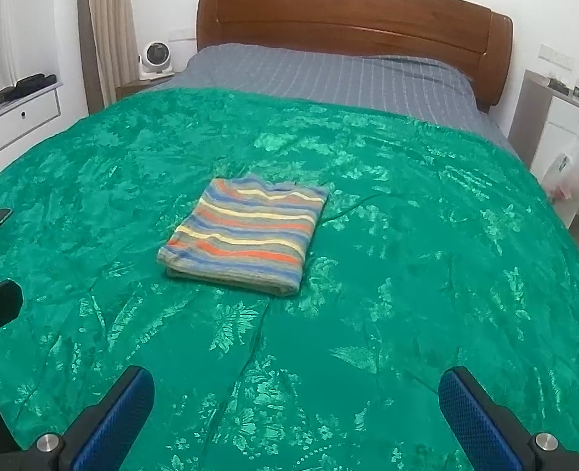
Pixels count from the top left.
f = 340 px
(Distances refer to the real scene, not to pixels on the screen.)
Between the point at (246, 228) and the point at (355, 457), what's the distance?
The estimated distance from the point at (355, 457) to the point at (246, 228) is 0.35 m.

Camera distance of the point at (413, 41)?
The point at (413, 41) has a depth from the camera of 1.53 m.

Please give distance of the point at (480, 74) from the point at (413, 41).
A straight line from the point at (480, 74) to the point at (413, 41) would be 0.41 m long.

